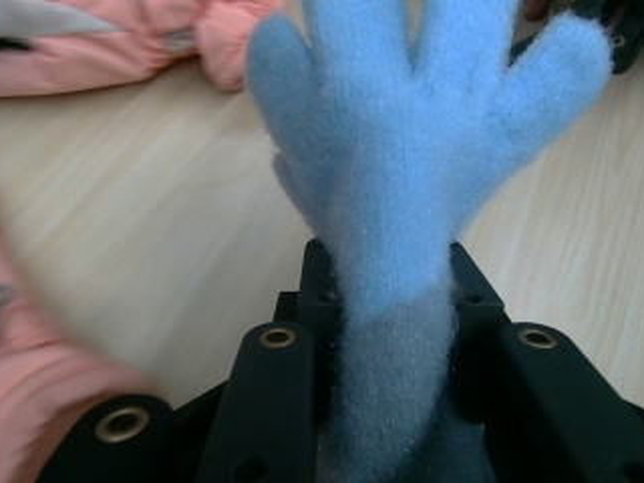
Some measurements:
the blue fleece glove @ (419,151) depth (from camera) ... 85 mm
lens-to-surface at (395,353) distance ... 76 mm
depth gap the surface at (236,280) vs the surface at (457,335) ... 108 mm
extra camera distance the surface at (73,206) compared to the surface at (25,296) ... 41 mm
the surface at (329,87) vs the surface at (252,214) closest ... the surface at (329,87)
